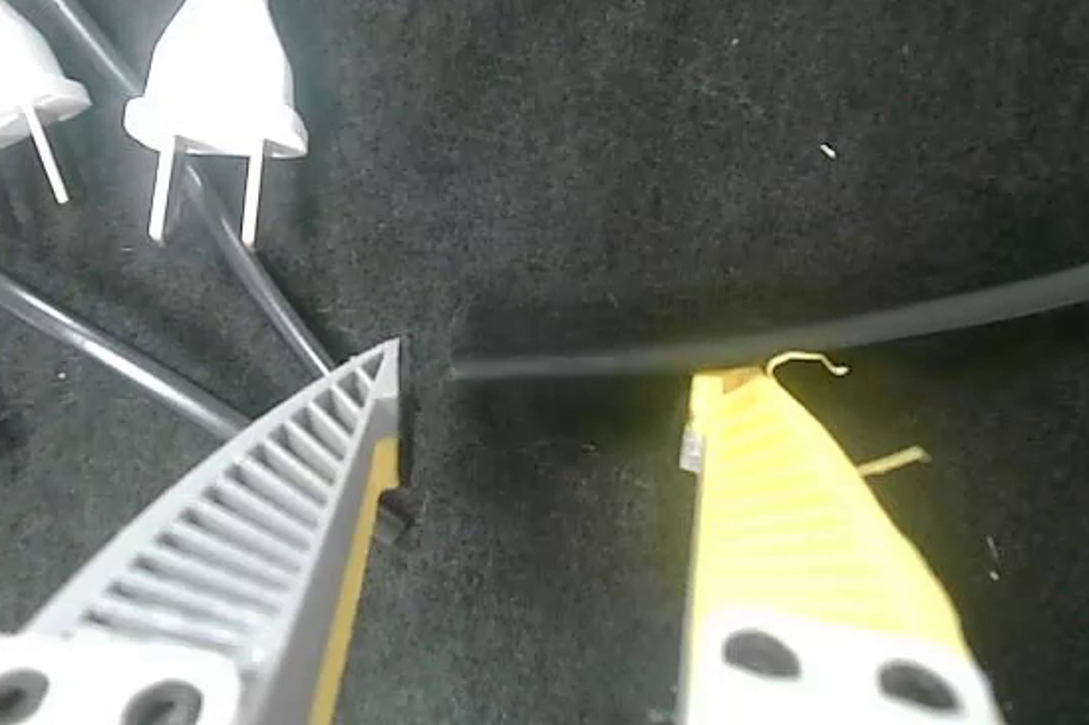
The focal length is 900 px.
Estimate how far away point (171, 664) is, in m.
0.069
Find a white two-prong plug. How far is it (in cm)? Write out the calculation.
Position in the image: (215, 98)
Endpoints: (147, 78), (287, 60)
Size in the image = sqrt((287 - 147)^2 + (78 - 60)^2) = 141 px
Actual size: about 2.0 cm
Distance from the camera = focal length * actual size / size in the image = 900 * 2.0 / 141 = 12.8 cm
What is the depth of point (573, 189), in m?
0.130
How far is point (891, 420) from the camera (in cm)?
12.1
